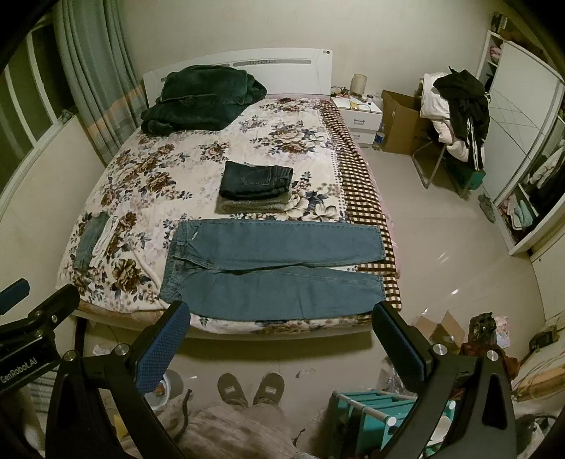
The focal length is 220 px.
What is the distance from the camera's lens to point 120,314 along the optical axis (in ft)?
2.049

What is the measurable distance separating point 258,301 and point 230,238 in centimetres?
24.8

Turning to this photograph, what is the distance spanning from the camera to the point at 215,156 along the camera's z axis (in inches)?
40.69

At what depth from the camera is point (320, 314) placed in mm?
645

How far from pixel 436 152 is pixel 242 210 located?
2.074 meters

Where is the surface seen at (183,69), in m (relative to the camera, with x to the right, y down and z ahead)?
(-0.785, -1.335, 1.179)

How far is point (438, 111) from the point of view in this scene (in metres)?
1.090

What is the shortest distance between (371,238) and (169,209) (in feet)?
2.742

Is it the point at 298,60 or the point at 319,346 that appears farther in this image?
the point at 298,60

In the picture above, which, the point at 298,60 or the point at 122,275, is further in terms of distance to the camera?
the point at 298,60

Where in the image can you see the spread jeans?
(272, 268)

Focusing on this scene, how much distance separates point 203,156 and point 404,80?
1953 millimetres

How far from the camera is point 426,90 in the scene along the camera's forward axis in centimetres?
110.2

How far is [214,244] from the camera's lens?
0.743 meters

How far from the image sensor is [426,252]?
125.8cm

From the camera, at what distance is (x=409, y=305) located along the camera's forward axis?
106.5 cm

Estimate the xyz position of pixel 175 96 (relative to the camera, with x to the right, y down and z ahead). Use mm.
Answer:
(-731, -970, 1106)
